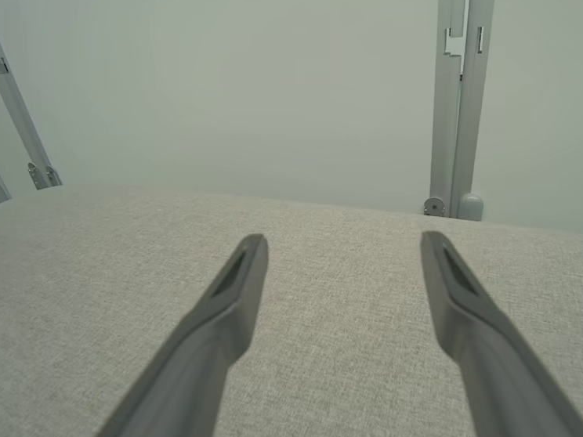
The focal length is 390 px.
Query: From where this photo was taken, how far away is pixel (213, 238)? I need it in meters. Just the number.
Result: 0.355
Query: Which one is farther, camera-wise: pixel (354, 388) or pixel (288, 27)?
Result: pixel (288, 27)
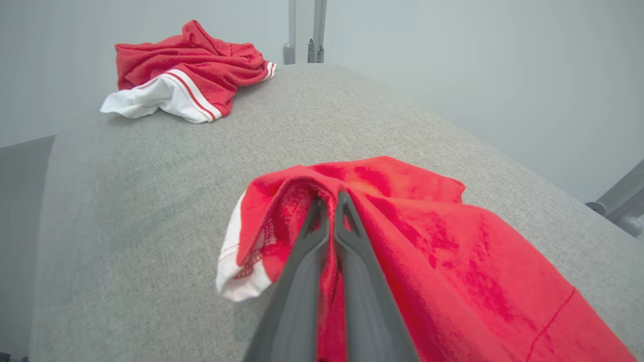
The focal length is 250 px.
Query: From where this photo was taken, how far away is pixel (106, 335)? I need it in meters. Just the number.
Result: 0.146
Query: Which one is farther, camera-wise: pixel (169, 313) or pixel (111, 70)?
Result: pixel (111, 70)
